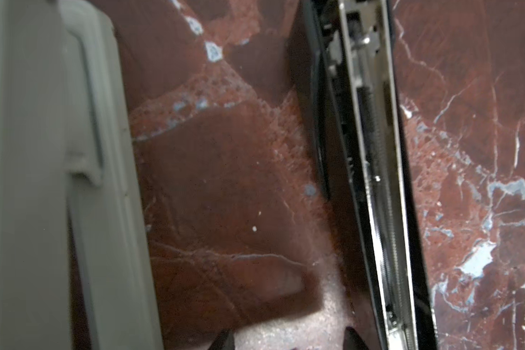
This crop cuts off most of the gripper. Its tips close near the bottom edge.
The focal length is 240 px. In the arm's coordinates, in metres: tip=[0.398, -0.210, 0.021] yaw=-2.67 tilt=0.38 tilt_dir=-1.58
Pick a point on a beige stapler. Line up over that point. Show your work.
Beige stapler: at (102, 177)
Going straight down, the gripper lands at: (280, 324)
Error right in the image ≈ -0.060 m
Error up in the image ≈ 0.061 m
Image right, in the arm's axes = (cos(yaw), sin(yaw)) = (cos(-2.67), sin(-2.67)) = (-0.891, -0.454)
Image up, in the arm's axes = (-sin(yaw), cos(yaw)) = (0.454, -0.891)
Move = error right × image right + error up × image up = -0.060 × (-0.891, -0.454) + 0.061 × (0.454, -0.891) = (0.081, -0.027) m
Goal = tip + move = (0.398, -0.210) + (0.081, -0.027) = (0.479, -0.237) m
Length of the move = √(0.081² + (-0.027)²) = 0.085 m
Already lined up (within 0.02 m)? 0.085 ≥ 0.02, so no
